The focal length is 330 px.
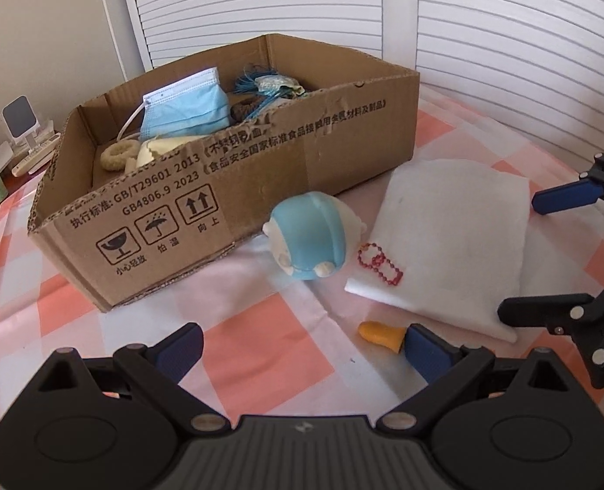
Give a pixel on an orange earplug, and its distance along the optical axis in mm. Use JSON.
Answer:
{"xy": [379, 335], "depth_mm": 148}

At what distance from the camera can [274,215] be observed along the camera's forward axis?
6.42 inches

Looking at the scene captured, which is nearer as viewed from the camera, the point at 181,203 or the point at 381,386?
the point at 381,386

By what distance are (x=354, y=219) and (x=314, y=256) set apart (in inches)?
1.23

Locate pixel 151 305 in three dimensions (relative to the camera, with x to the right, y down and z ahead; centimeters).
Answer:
(-9.1, 3.7, 18.1)

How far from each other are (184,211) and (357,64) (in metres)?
0.187

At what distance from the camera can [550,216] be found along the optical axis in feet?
0.627

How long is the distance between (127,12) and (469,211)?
3.306ft

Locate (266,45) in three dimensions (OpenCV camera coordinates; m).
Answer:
(-0.045, -0.250, 0.351)

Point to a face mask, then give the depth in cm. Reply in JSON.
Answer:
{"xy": [185, 110], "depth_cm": 26.2}

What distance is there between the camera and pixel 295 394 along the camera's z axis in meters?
0.140

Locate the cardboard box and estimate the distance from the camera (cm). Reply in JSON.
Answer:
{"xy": [229, 202], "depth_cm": 17.6}

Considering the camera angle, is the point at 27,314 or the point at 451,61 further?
the point at 451,61

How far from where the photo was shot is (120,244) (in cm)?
15.2

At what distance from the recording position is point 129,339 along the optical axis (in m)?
0.166

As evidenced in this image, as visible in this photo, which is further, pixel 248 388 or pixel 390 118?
pixel 390 118

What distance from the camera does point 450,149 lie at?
0.830 ft

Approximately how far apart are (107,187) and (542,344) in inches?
9.29

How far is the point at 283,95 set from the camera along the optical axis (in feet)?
0.878

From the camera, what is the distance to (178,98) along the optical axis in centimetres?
26.1

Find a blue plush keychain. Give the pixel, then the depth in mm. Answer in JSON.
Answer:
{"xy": [314, 241], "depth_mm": 154}
